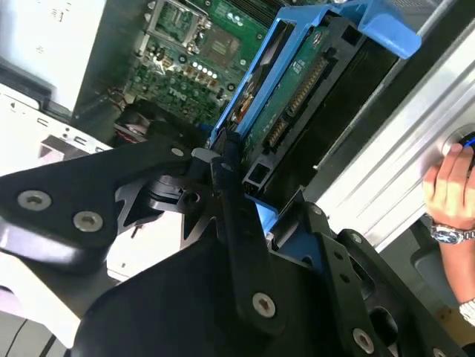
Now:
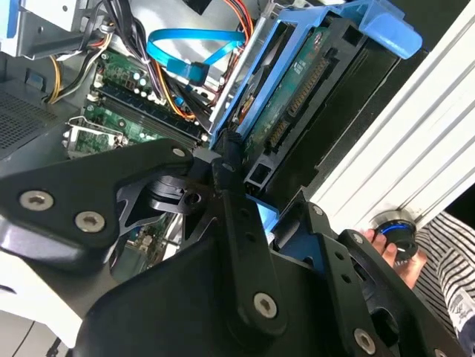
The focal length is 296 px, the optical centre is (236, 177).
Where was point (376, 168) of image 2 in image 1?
[467, 70]
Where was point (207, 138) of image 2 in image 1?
hidden
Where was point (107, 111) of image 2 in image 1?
out of view
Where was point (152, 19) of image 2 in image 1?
out of view
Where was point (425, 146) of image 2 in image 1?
out of view
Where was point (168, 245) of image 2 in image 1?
hidden
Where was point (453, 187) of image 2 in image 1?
out of view
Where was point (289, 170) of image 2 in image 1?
moved
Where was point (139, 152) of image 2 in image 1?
on the gripper
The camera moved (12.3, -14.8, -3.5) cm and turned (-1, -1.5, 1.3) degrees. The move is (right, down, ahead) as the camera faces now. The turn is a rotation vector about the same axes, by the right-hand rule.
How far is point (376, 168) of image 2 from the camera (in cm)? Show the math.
Match in image 1: (467, 70)
Lens distortion: small
With the camera's turn undone = (467, 70) rotated by (1, 1.5, -1.3) degrees = (479, 56)
Parallax in y = 56 - 168 = -112 px
Pixels from centre = 56 - 177 = -121 px
Depth = (focal length · move down - pixels from centre · move ahead) / parallax = (296 · (-14.8) - (-121) · (-3.5)) / (-112) = (-4380.8 - 423.5) / (-112) = -4804.3 / (-112) = 42.9 cm
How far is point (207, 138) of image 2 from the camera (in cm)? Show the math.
Match in image 1: hidden, so can't triangulate
Estimated depth ≈ 37.2 cm
